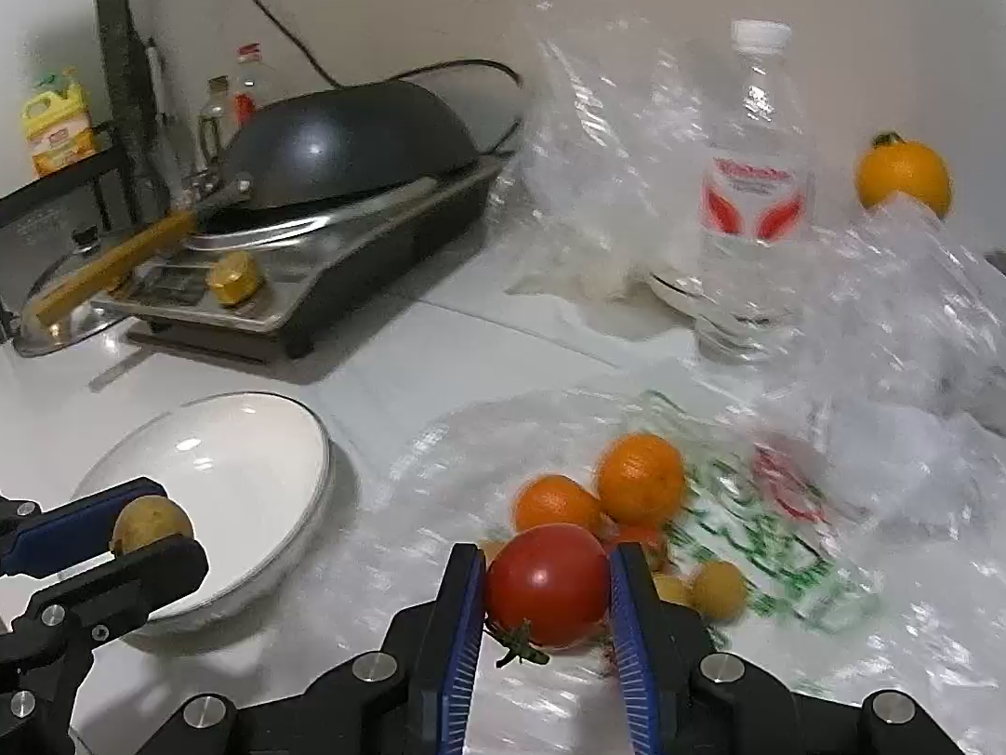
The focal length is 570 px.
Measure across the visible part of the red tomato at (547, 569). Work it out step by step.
Physical size ≈ 2.6 cm
Edge pixels: (547, 524), (547, 645)
Apparent size = 645 - 524 = 121 px
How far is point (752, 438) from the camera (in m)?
0.25
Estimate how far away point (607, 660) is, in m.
0.21
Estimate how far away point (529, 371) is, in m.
0.39
